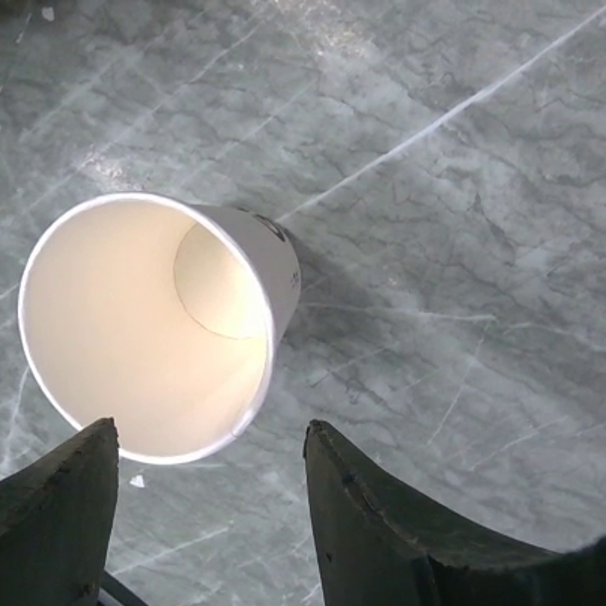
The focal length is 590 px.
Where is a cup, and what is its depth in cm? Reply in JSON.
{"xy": [146, 331], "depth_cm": 26.0}
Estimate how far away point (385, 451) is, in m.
0.292
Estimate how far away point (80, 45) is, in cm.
27.4
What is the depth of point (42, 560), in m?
0.091
